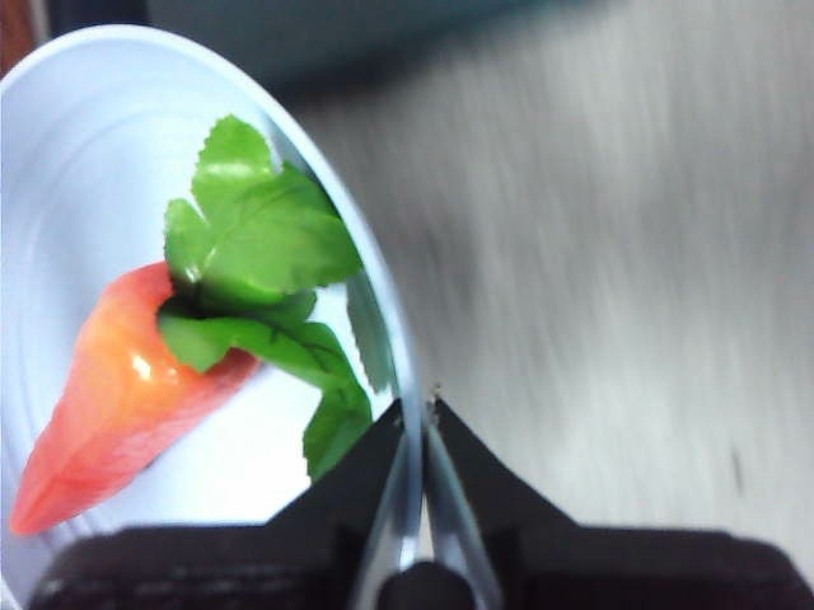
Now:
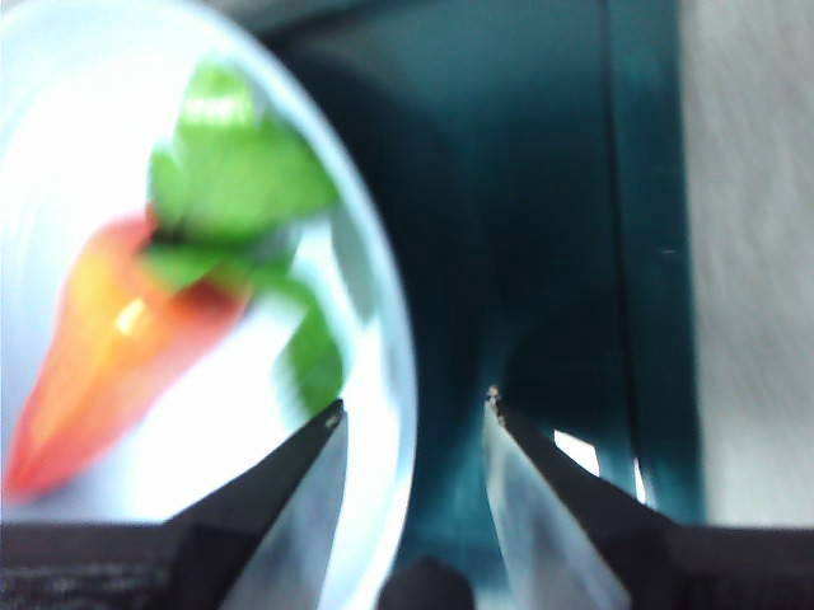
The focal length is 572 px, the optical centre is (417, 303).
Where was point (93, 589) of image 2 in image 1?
on the gripper
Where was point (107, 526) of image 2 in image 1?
on the gripper
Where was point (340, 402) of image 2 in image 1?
on the gripper
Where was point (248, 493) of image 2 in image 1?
on the gripper
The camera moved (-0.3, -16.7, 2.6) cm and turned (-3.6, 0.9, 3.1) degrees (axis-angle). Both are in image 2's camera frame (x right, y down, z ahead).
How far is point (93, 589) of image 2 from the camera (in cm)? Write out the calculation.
Match in image 1: it moves with the camera, so can't triangulate
Estimated depth: about 5.3 cm
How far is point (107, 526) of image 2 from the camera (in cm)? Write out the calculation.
Match in image 1: it moves with the camera, so can't triangulate
Estimated depth: about 5.8 cm
